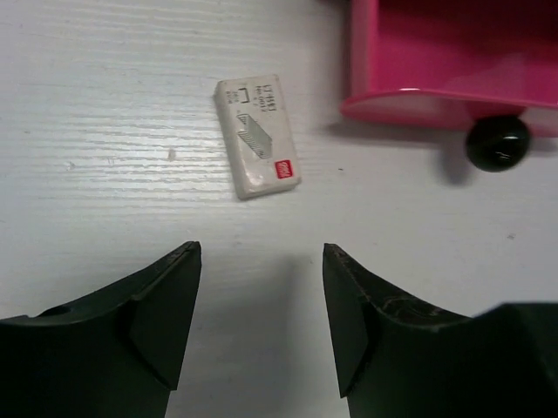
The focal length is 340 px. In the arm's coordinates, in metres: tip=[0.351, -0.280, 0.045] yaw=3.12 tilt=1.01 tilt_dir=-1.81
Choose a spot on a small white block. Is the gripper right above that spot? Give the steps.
Small white block: at (257, 135)
Where the gripper would land: (244, 249)
Error right in the picture: about 0.002 m
Error up in the picture: about 0.055 m
Picture right, in the arm's axes = (cos(yaw), sin(yaw)) = (cos(3.12), sin(3.12)) = (-1.000, 0.022)
Picture up, in the arm's axes = (-sin(yaw), cos(yaw)) = (-0.022, -1.000)
Move = error right * picture right + error up * picture up = 0.002 * (-1.000, 0.022) + 0.055 * (-0.022, -1.000) = (-0.003, -0.055) m
Target = tip + move = (0.351, -0.280) + (-0.003, -0.055) = (0.348, -0.335) m
Length of the move = sqrt((-0.003)^2 + (-0.055)^2) = 0.055 m
Lined up (within 0.02 m)? 0.055 >= 0.02, so no
